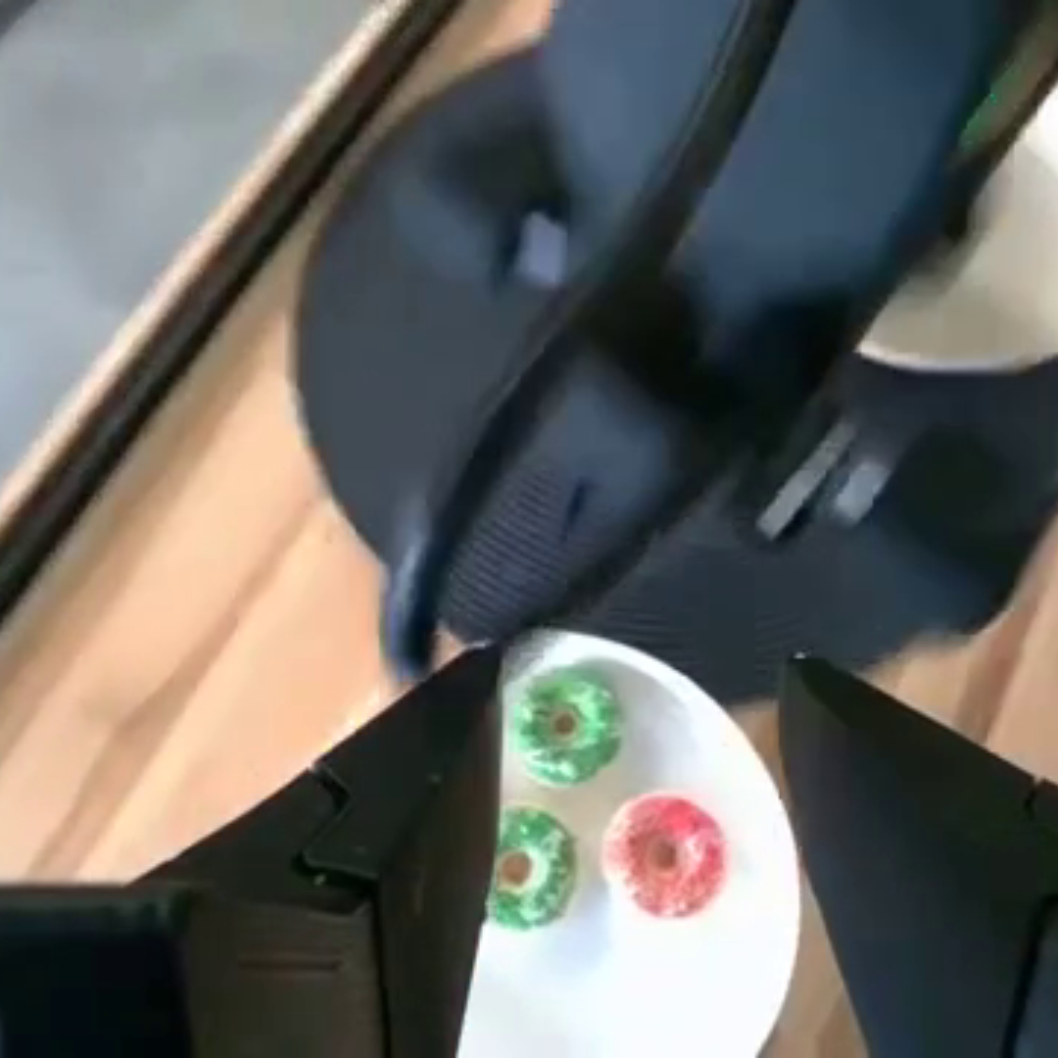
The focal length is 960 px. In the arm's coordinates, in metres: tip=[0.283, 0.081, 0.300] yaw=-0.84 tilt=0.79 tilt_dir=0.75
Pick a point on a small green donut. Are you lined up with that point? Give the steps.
Small green donut: pixel (530, 891)
Where the gripper would land if lowered straight down: (617, 902)
Gap right in the picture ≈ -0.033 m
Gap up in the picture ≈ 0.003 m
Picture right, in the arm's axes = (cos(yaw), sin(yaw)) = (cos(-0.84), sin(-0.84)) = (0.667, -0.745)
Picture up, in the arm's axes = (-sin(yaw), cos(yaw)) = (0.745, 0.667)
Move = gap right × picture right + gap up × picture up = -0.033 × (0.667, -0.745) + 0.003 × (0.745, 0.667) = (-0.020, 0.027) m
New position = tip + move = (0.283, 0.081) + (-0.020, 0.027) = (0.263, 0.108) m
Length of the move = √((-0.020)² + 0.027²) = 0.034 m
Lined up (within 0.02 m)? 0.034 ≥ 0.02, so no
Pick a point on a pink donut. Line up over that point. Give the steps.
Pink donut: pixel (662, 850)
Where the gripper would land if lowered straight down: (617, 902)
Gap right in the picture ≈ 0.017 m
Gap up in the picture ≈ 0.018 m
Picture right, in the arm's axes = (cos(yaw), sin(yaw)) = (cos(-0.84), sin(-0.84)) = (0.667, -0.745)
Picture up, in the arm's axes = (-sin(yaw), cos(yaw)) = (0.745, 0.667)
Move = gap right × picture right + gap up × picture up = 0.017 × (0.667, -0.745) + 0.018 × (0.745, 0.667) = (0.025, -0.001) m
New position = tip + move = (0.283, 0.081) + (0.025, -0.001) = (0.308, 0.080) m
Length of the move = √(0.025² + (-0.001)²) = 0.025 m
Lined up before moving (within 0.02 m)? 0.025 ≥ 0.02, so no
